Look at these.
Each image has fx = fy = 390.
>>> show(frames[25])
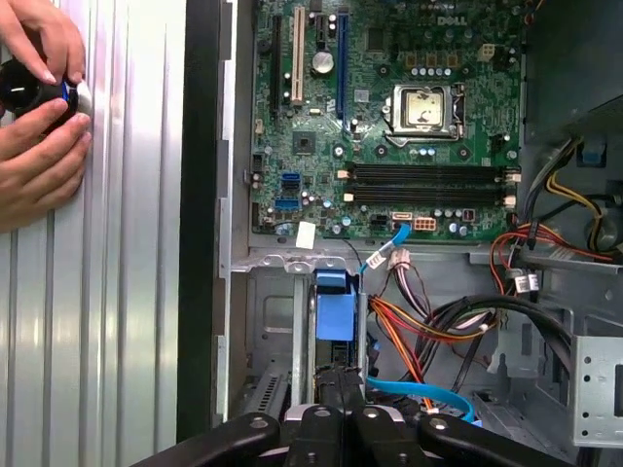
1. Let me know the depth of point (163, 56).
That's 0.38 metres.
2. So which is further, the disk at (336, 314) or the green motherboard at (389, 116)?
The green motherboard sits farther back.
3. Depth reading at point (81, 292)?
Somewhere near 0.39 metres.
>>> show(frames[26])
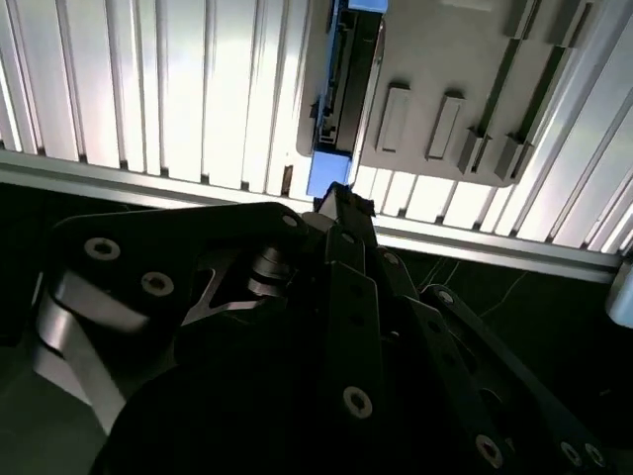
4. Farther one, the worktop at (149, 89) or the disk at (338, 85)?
That's the worktop.
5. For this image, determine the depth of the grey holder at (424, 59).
Estimated at 0.31 metres.
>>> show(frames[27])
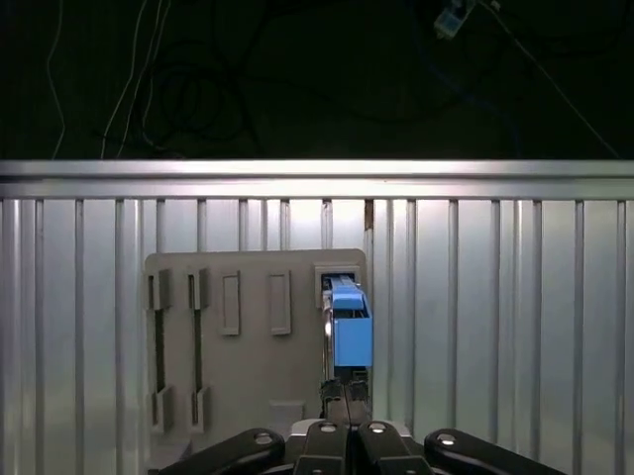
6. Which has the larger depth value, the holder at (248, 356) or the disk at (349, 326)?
The holder is farther.
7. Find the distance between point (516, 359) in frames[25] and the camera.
Maybe 0.31 metres.
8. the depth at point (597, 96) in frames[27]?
Its depth is about 1.15 metres.
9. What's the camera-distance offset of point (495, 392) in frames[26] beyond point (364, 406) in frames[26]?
It's 0.03 metres deeper.
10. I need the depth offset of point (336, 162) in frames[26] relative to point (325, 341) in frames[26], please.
It's 0.13 metres farther away.
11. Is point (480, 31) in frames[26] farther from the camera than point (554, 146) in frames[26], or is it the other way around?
Point (554, 146) in frames[26], by depth.
